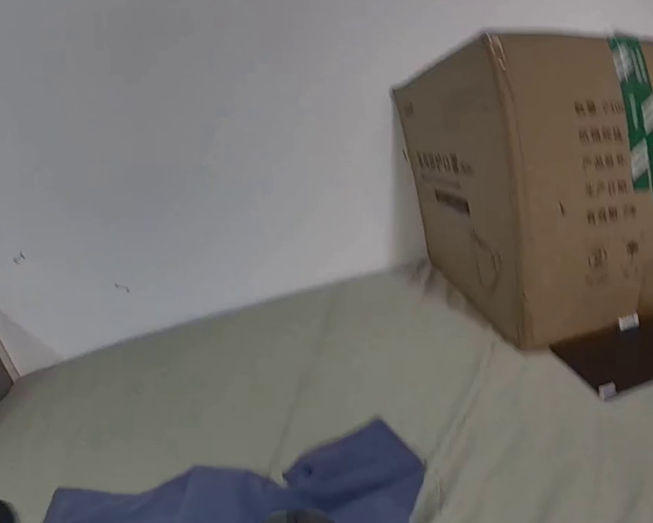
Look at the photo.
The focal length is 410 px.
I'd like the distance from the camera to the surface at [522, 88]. That's 51.6 centimetres.
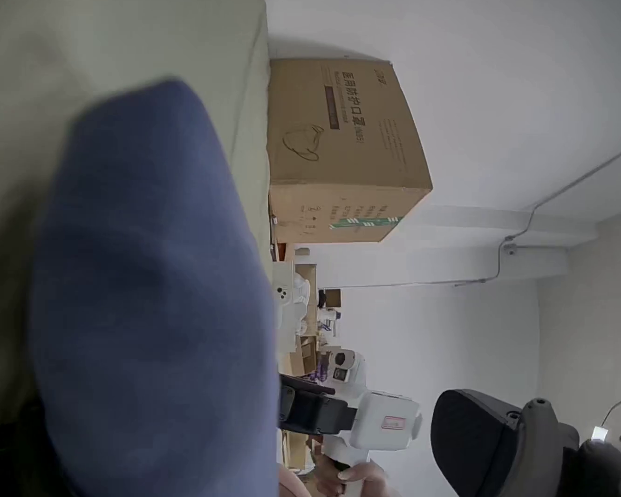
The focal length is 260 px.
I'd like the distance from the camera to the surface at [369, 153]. That's 75.3 centimetres.
